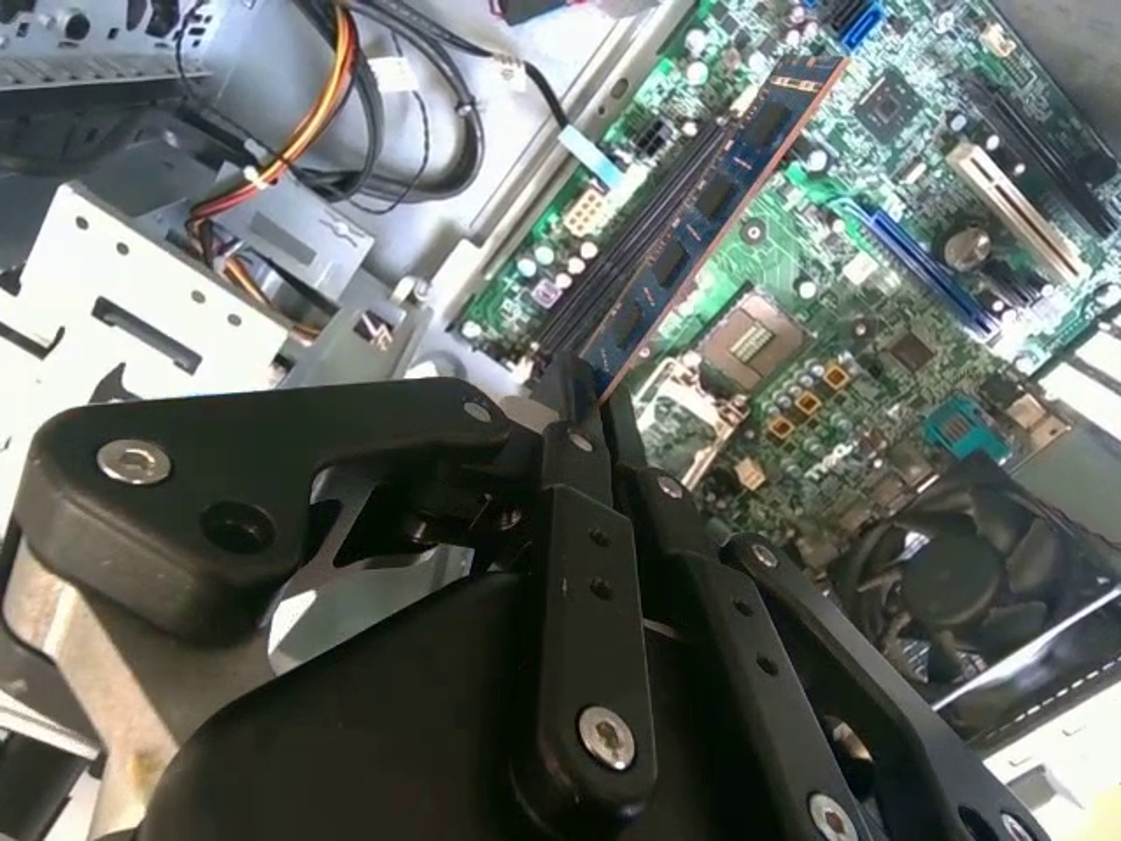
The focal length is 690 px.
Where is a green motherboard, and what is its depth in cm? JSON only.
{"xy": [853, 346], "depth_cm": 34.1}
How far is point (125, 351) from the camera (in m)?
0.185
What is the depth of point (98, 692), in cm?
6.2
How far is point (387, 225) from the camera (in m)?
0.324
